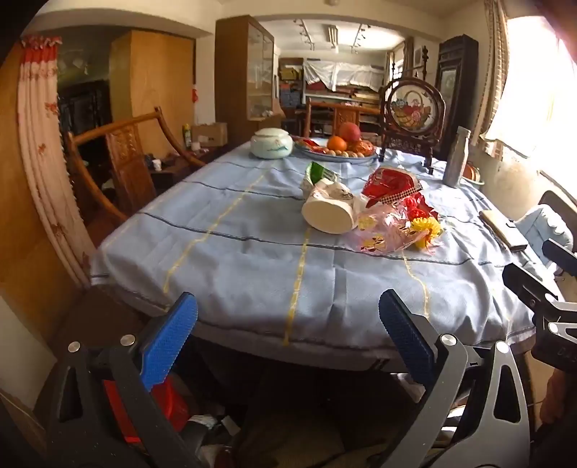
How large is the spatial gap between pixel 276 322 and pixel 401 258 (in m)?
0.211

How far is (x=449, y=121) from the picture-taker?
4.430 ft

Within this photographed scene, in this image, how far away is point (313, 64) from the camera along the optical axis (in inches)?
144.65

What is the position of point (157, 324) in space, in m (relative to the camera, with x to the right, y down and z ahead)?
(-0.054, 0.039, 0.074)

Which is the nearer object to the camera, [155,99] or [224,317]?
[224,317]

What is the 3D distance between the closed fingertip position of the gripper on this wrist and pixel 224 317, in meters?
0.122

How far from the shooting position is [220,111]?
2267 millimetres

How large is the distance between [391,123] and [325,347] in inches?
31.55

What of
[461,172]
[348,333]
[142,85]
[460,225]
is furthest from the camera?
[142,85]

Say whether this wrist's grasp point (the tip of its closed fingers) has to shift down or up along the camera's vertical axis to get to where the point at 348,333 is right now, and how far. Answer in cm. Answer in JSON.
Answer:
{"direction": "down", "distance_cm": 6.6}

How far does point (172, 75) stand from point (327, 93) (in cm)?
333.8

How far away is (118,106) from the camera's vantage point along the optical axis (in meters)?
1.352

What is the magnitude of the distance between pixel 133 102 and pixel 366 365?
233.9cm

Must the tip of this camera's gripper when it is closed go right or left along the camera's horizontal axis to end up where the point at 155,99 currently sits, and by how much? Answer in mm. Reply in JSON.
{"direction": "left", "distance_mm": 1357}

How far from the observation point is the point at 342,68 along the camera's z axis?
3631 millimetres

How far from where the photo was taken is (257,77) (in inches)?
93.96

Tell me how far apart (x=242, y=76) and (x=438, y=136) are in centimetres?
229.3

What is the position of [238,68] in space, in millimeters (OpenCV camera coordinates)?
(-587, -1878, 2020)

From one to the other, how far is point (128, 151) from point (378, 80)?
4.788m

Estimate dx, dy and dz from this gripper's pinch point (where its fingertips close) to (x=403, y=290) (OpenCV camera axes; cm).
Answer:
(14.4, 4.0, 11.6)

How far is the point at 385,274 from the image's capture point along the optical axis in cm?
27.4

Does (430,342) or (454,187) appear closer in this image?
(430,342)

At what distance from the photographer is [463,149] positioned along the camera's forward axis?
0.507 metres

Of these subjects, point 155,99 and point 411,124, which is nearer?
point 411,124

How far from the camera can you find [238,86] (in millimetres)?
2124

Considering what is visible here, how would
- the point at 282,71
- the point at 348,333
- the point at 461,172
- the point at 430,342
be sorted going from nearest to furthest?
the point at 430,342, the point at 348,333, the point at 461,172, the point at 282,71

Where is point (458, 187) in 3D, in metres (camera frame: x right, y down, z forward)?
(0.591, -0.151, 0.600)
